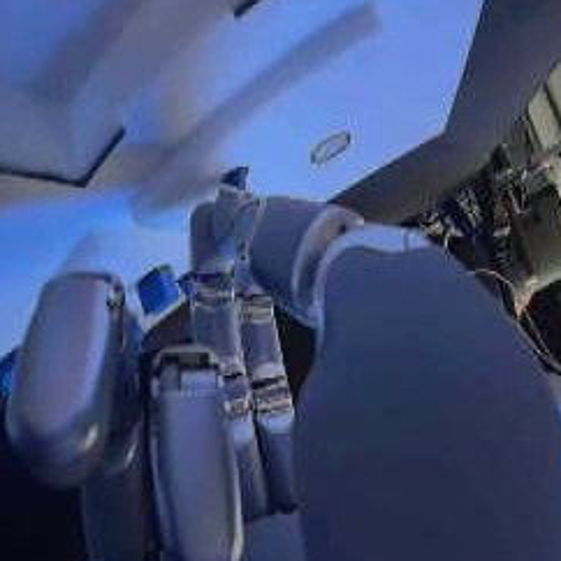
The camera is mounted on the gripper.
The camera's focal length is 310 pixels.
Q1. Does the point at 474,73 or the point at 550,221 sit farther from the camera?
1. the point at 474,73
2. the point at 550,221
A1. 2.

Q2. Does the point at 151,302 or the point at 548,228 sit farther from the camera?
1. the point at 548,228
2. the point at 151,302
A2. 1.

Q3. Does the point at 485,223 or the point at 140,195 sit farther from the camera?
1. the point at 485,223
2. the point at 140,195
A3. 1.

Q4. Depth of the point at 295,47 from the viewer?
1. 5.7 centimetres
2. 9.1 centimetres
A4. 2.

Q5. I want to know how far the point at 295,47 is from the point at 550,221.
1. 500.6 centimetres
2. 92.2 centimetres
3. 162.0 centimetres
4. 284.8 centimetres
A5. 3.

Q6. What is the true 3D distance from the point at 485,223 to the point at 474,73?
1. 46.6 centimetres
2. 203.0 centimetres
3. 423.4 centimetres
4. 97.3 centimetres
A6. 1.

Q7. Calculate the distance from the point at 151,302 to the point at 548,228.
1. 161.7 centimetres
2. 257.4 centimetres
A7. 1.

